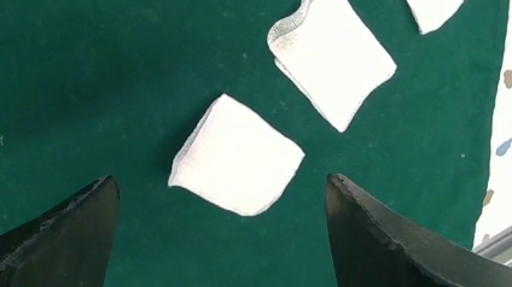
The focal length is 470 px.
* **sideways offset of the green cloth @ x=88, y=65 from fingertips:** left 5.5 centimetres
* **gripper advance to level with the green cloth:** 5.5 centimetres
